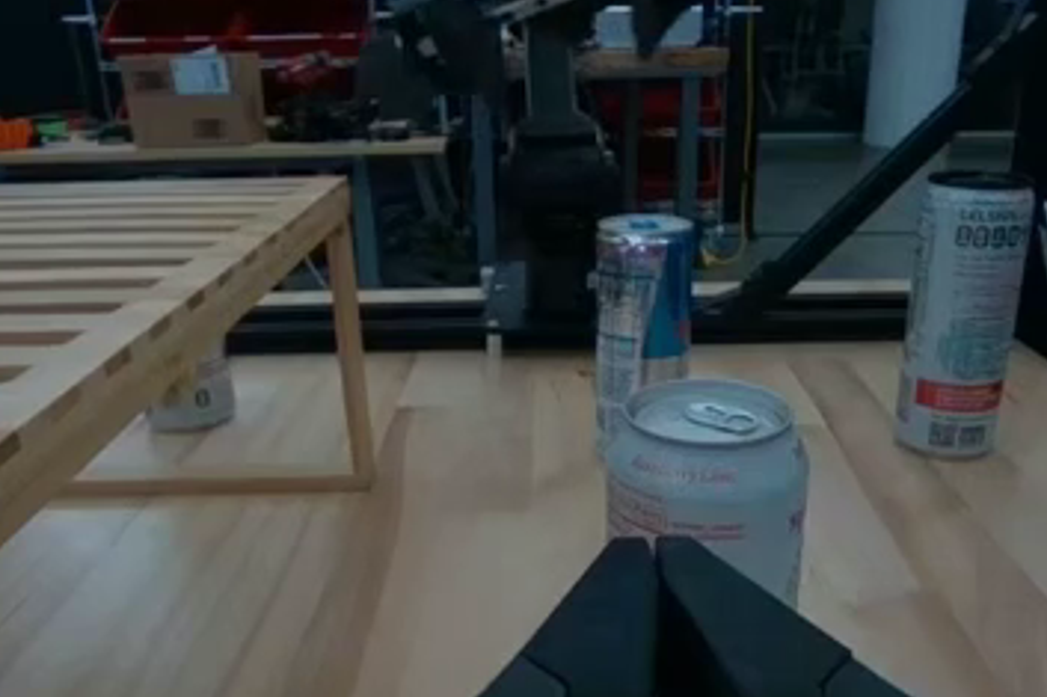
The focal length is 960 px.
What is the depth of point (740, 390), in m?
0.323
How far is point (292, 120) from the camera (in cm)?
305.2
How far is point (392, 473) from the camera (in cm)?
55.7
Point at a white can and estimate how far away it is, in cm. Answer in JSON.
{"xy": [707, 464], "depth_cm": 28.5}
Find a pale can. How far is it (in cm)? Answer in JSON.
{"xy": [642, 280], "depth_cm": 50.6}
